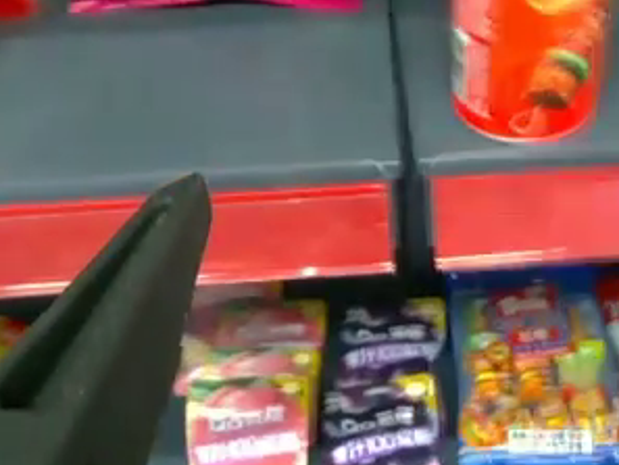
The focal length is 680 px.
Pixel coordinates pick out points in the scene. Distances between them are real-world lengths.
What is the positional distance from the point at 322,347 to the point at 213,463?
148 mm

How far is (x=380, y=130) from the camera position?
306 mm

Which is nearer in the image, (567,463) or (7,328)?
(567,463)

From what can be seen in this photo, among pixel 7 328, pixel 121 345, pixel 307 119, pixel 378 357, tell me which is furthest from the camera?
pixel 7 328

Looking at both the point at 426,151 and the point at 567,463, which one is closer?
the point at 426,151

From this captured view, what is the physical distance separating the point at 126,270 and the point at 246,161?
194 millimetres

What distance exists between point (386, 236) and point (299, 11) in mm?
176

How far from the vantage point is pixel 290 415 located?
2.070 ft

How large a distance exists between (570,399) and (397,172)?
1.349ft

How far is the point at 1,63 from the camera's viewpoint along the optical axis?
392mm

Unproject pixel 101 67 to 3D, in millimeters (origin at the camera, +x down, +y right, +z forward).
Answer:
(-85, -105, 377)

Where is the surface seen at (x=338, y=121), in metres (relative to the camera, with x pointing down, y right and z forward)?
(-0.050, 0.014, 0.314)

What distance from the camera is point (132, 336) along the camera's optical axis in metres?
0.097

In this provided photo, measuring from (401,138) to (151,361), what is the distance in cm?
22.0

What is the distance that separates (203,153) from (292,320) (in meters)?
0.425

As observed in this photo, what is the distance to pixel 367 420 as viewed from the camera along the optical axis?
0.634m

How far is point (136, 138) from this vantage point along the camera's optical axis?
0.321 m

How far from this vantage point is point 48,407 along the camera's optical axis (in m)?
0.083

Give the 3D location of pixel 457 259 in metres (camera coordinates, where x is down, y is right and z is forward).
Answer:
(0.012, 0.064, 0.288)

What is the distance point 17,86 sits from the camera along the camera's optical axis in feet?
1.215

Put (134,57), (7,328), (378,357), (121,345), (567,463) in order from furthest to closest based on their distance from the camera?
1. (7,328)
2. (378,357)
3. (567,463)
4. (134,57)
5. (121,345)

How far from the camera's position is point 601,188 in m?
0.274
